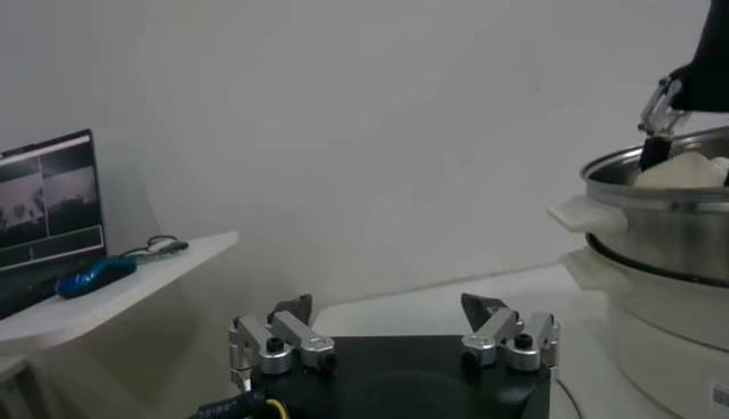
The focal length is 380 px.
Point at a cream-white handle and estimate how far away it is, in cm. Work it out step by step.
Pixel: (586, 215)
Edges: (548, 210), (625, 217)
Apparent size = √((625 − 548)² + (217 − 210)²) = 77 px
Physical size ≈ 7.4 cm
Distance = focal length × physical size / apparent size = 380 × 7.4 / 77 = 36.5 cm
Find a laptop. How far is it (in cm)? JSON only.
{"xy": [51, 220], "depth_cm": 72.2}
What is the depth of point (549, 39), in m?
0.625
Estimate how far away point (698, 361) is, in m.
0.296
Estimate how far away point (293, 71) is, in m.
0.706
